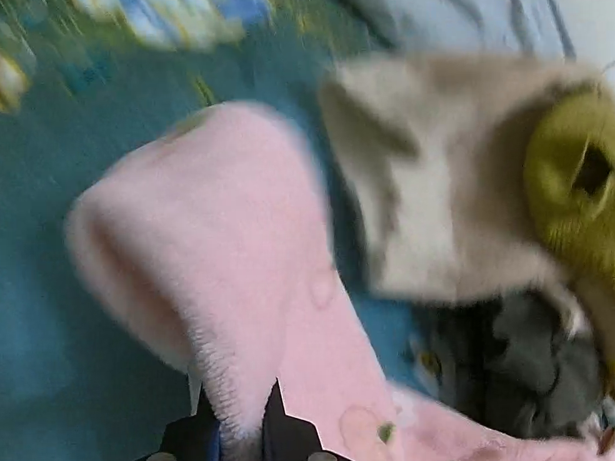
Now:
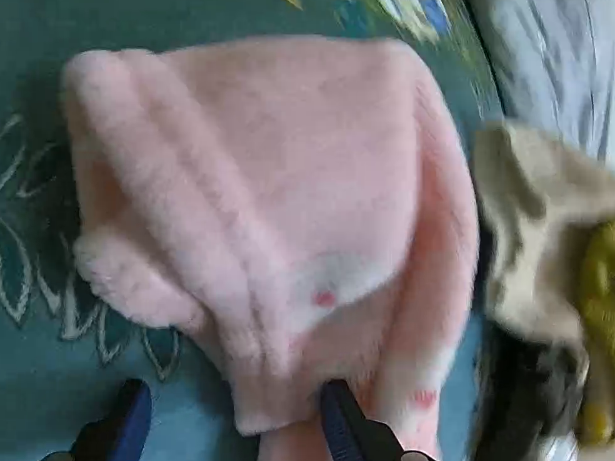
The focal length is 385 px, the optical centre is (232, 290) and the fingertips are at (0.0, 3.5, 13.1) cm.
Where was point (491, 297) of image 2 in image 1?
[375, 275]
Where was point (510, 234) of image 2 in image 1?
[380, 190]
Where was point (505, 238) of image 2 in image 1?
[373, 198]
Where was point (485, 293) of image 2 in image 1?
[368, 272]
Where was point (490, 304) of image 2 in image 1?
[375, 283]
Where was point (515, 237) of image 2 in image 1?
[386, 191]
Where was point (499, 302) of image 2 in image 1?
[385, 276]
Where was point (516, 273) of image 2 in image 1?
[400, 232]
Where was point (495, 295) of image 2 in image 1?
[379, 270]
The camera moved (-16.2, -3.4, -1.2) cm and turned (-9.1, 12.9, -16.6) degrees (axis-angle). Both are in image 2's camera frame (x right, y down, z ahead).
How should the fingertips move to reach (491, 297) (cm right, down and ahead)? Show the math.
Same point in image 1: (375, 275)
Lens distortion: too large to triangulate
Depth by eye ≈ 25.3 cm
Right of the camera ≈ 20.3 cm
Down from the camera ≈ 0.6 cm
Offset = (right, down, depth) - fingertips = (20.3, 0.6, 25.3) - (0.0, 3.5, 13.1) = (20.3, -2.9, 12.2) cm
If I closed now, would that point be between the fingertips? no
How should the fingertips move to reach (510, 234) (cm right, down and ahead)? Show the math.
Same point in image 1: (380, 190)
Lens distortion: too large to triangulate
Depth by eye ≈ 25.0 cm
Right of the camera ≈ 22.5 cm
Down from the camera ≈ -4.5 cm
Offset = (right, down, depth) - fingertips = (22.5, -4.5, 25.0) - (0.0, 3.5, 13.1) = (22.5, -8.0, 11.9) cm
If I closed now, would that point be between the fingertips? no
